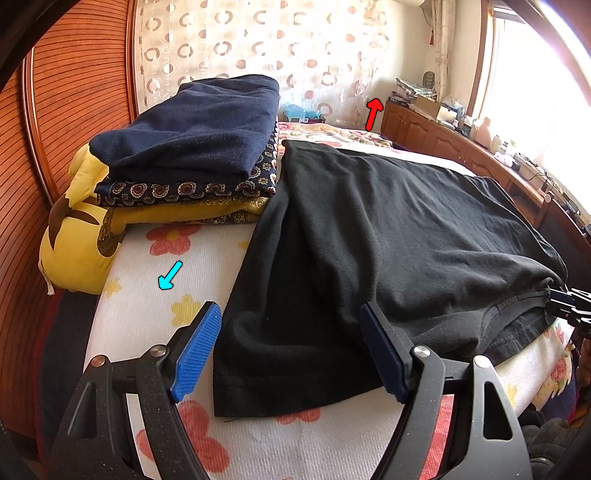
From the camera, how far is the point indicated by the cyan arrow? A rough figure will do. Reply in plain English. I'd say 15 centimeters.
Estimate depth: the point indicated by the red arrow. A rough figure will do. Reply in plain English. 175 centimeters or so.
